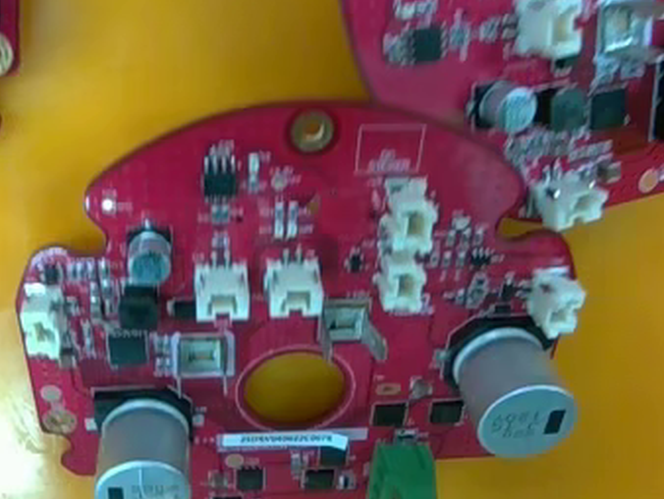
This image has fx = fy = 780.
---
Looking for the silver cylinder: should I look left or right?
right
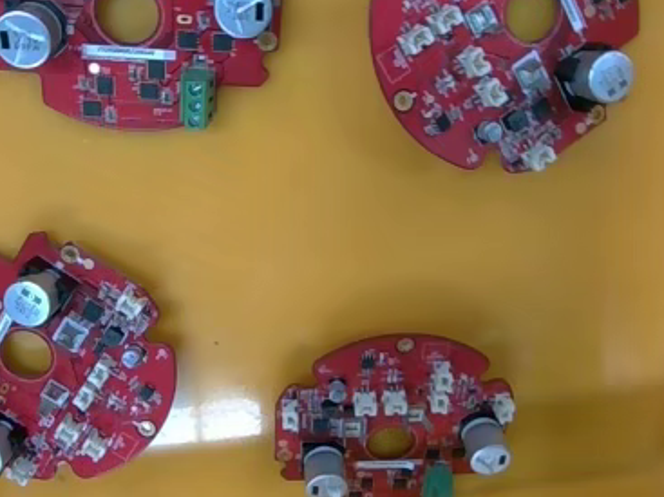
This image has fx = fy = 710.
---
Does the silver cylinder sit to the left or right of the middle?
left
